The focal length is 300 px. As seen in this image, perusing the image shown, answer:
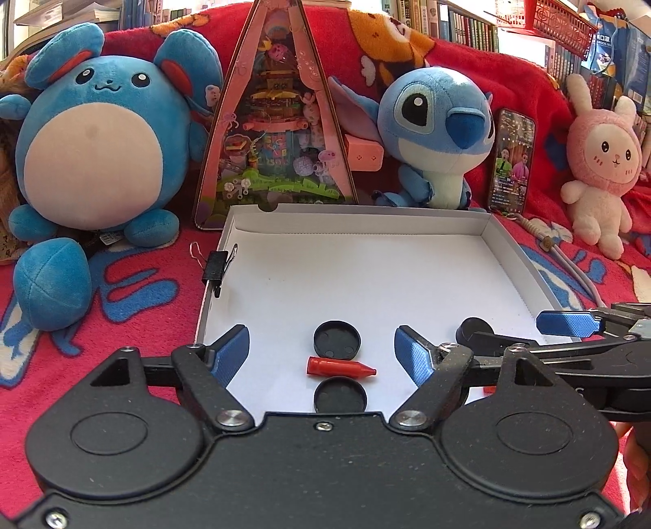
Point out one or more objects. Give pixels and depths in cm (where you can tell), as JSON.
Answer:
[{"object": "round blue mouse", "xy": [97, 150], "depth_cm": 19.0}, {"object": "white tray", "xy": [512, 260], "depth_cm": 28.5}, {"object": "pink rabbit", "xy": [601, 162]}]

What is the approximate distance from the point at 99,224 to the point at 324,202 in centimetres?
23.3

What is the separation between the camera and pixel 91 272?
24.0 centimetres

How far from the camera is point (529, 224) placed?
0.373 m

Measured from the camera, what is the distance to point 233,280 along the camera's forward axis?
25.1 centimetres

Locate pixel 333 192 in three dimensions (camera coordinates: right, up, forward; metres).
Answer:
(0.011, 0.065, 0.310)

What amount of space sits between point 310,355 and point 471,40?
20.02 inches

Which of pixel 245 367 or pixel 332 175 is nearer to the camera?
pixel 245 367

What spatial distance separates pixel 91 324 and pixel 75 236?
0.108m

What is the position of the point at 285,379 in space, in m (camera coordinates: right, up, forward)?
(-0.025, -0.082, 0.189)

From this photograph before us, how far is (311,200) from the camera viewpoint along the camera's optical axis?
312mm

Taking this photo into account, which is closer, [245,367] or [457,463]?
[457,463]

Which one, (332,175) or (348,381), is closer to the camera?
(348,381)

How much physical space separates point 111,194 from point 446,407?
283 millimetres

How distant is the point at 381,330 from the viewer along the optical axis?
229 mm

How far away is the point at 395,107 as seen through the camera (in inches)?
10.84

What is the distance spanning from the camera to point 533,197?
0.414 m

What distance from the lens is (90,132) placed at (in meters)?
0.182
